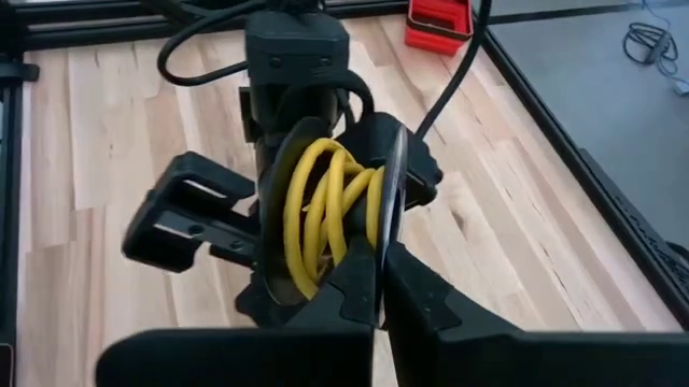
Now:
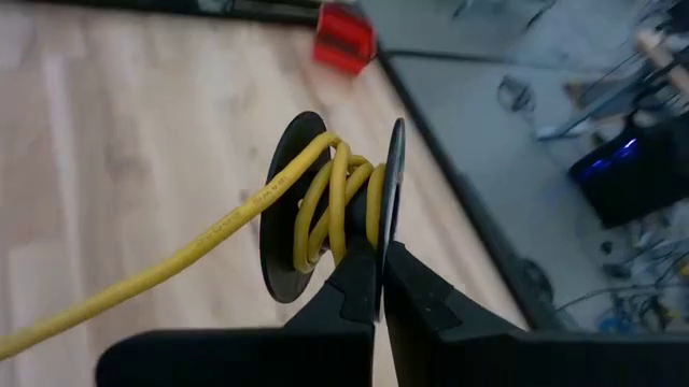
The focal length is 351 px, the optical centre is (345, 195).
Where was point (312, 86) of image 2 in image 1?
[407, 74]
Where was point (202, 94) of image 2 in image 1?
hidden
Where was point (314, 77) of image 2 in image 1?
[409, 65]
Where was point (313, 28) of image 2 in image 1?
[406, 13]
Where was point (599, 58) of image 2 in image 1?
out of view
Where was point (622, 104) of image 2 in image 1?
out of view
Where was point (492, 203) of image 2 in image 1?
[619, 178]
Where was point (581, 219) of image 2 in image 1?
out of view
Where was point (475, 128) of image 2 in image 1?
[593, 91]
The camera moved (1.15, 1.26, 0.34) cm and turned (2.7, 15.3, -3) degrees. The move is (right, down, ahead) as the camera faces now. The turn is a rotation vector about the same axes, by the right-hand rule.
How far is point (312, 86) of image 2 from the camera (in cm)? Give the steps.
In image 1: (407, 74)
Lens distortion: small
Corrected for the turn = (407, 74) rotated by (-2.7, -15.3, 3) degrees = (318, 95)
Disparity in y = 95 - 86 = 9 px, too small to triangulate
Depth ≈ 60.3 cm
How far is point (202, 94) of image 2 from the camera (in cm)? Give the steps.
In image 1: hidden, so can't triangulate
Depth ≈ 50.1 cm
